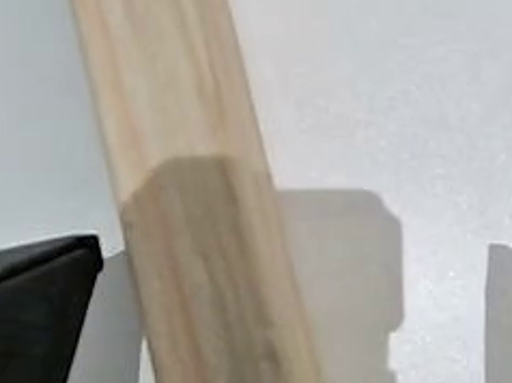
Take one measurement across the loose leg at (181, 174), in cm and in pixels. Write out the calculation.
True size: about 2.2 cm
Edge pixels: (114, 191), (263, 155)
Size in pixels = sqrt((263 - 114)^2 + (191 - 155)^2) = 153 px
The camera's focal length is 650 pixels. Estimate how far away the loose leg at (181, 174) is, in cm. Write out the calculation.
Depth = focal length * true size / size in pixels = 650 * 2.2 / 153 = 9.3 cm
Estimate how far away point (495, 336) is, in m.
0.119
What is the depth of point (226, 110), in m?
0.097
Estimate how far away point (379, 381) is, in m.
0.118
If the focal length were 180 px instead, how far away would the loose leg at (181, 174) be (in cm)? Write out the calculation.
Depth = focal length * true size / size in pixels = 180 * 2.2 / 153 = 2.6 cm
